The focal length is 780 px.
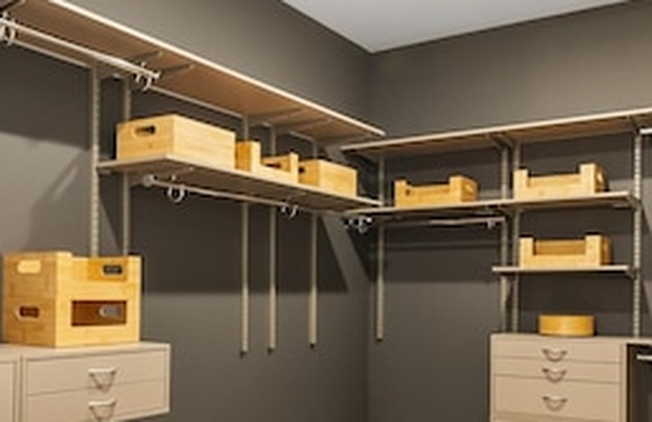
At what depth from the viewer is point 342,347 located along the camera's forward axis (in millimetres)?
4588

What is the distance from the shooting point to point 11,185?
8.46 feet

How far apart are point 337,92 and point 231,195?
51.8 inches

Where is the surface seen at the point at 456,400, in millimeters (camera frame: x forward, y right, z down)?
(4547, 740, 1108)

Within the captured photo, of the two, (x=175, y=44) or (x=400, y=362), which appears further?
(x=400, y=362)

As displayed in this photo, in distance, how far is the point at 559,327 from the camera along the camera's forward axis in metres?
4.05

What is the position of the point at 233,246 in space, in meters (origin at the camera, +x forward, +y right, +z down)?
(3.71, -0.45, 0.17)

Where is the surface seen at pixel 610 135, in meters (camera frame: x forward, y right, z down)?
(4.34, 1.44, -0.36)

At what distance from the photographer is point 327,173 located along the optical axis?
379 cm

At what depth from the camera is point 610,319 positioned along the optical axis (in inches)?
165

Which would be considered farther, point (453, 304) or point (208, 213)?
point (453, 304)

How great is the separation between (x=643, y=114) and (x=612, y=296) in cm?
92

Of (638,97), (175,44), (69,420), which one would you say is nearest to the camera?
(69,420)

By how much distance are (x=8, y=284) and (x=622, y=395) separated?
284cm

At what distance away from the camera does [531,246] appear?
415 centimetres

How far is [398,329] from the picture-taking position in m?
4.78

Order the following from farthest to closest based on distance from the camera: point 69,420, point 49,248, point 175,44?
point 175,44, point 49,248, point 69,420

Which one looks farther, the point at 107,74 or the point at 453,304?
the point at 453,304

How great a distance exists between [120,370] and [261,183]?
3.88ft

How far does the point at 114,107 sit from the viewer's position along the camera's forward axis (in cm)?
306

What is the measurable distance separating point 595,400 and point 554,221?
1030mm

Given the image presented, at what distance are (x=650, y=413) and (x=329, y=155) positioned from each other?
2149 mm

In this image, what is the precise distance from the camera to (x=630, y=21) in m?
4.36
